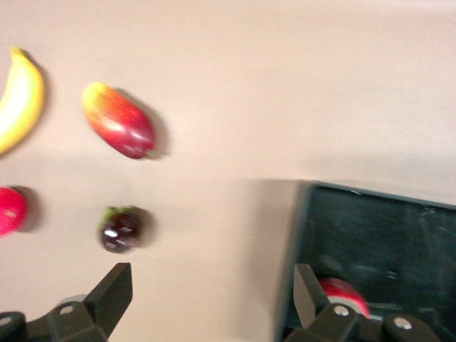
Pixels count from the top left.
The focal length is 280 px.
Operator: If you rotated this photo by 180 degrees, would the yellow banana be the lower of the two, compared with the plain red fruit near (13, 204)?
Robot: yes
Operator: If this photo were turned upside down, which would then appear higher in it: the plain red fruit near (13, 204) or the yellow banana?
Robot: the plain red fruit
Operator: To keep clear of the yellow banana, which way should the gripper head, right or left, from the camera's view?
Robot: right
